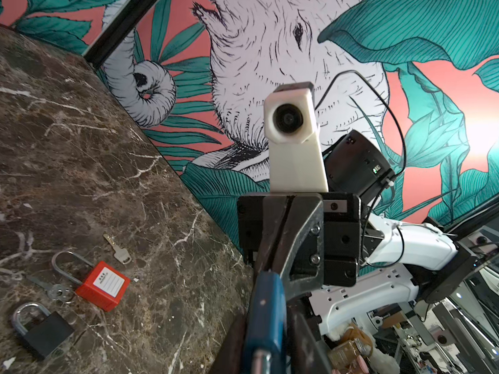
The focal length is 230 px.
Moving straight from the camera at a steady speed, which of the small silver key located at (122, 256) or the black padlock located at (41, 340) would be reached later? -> The small silver key
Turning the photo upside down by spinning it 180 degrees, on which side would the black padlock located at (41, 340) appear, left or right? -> Right
